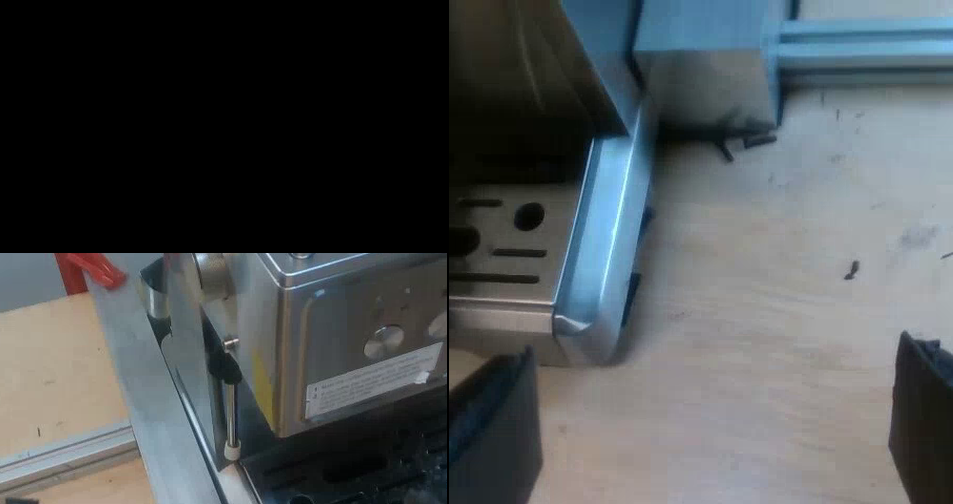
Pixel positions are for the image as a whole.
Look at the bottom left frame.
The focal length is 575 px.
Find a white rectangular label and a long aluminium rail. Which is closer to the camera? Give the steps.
White rectangular label: at (371, 382), depth ≈ 27.4 cm
Long aluminium rail: at (15, 471), depth ≈ 52.7 cm
Compare the depths: 27.4 < 52.7
Answer: white rectangular label
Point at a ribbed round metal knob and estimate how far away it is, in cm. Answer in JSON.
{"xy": [209, 262], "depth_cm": 28.3}
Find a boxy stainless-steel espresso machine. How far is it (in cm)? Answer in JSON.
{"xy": [347, 287], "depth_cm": 22.3}
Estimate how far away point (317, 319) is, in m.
0.230
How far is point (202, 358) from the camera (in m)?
0.411
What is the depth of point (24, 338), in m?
0.675
